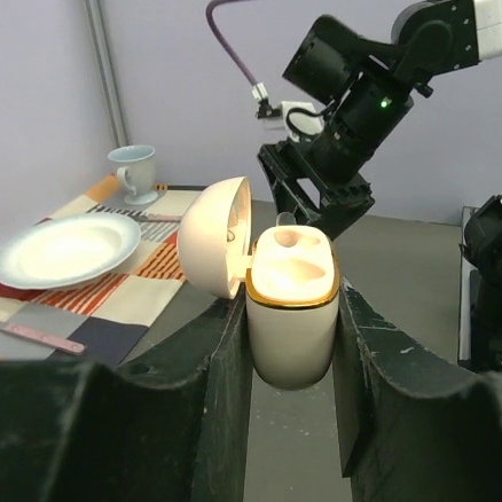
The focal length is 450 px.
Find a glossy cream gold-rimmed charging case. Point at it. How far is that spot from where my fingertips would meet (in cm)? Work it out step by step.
Where the fingertips would meet: at (292, 285), depth: about 14.9 cm
Glossy cream gold-rimmed charging case: at (290, 273), depth: about 11.1 cm
Ahead = object depth - fingertip depth = 11.1 - 14.9 = -3.8 cm
Right of the fingertips: about -0.1 cm
Down from the fingertips: about -0.8 cm
Total distance = sqrt(ahead^2 + right^2 + down^2) = sqrt((-3.8)^2 + (-0.1)^2 + (-0.8)^2) = 3.9 cm
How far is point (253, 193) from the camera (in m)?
0.93
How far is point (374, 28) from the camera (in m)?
0.72
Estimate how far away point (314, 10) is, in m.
0.73
